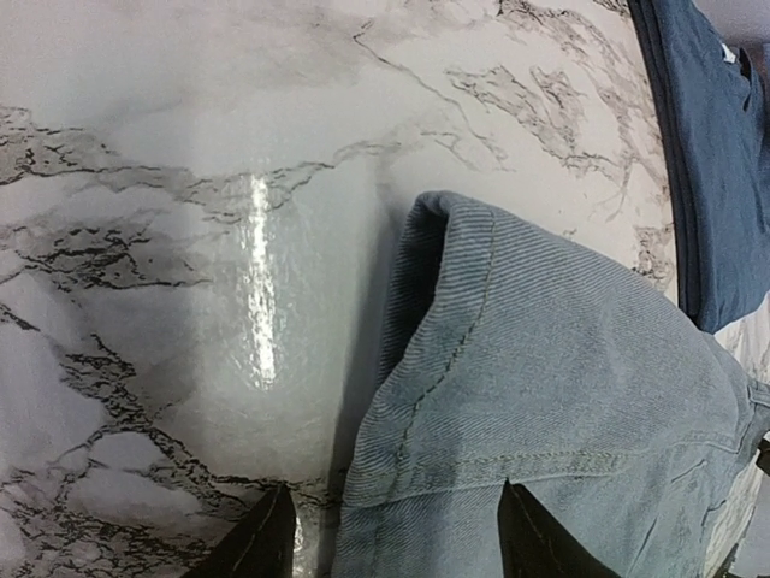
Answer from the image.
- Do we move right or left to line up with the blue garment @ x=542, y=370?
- right
